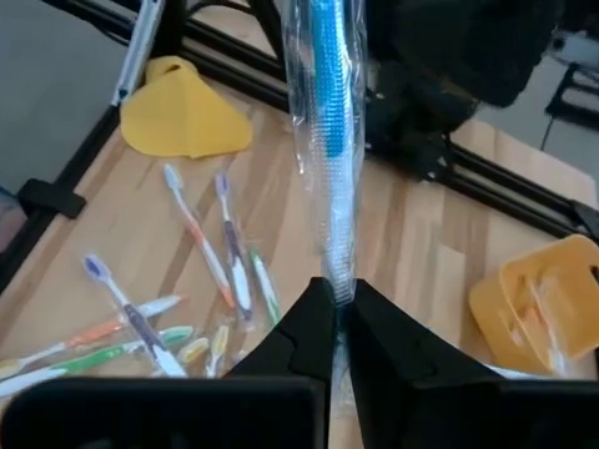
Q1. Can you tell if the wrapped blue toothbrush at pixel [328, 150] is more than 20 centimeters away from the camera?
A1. No

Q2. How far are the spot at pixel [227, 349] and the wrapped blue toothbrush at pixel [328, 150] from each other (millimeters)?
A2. Estimated: 367 millimeters.

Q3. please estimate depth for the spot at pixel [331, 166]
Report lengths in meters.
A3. I'd say 0.094 meters.

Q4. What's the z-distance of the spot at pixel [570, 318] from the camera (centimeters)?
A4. I'd estimate 58.6 centimeters.

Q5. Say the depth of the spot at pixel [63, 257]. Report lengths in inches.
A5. The spot at pixel [63, 257] sits about 16.1 inches away.

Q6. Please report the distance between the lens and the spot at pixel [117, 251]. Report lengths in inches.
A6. Maybe 16.9 inches.

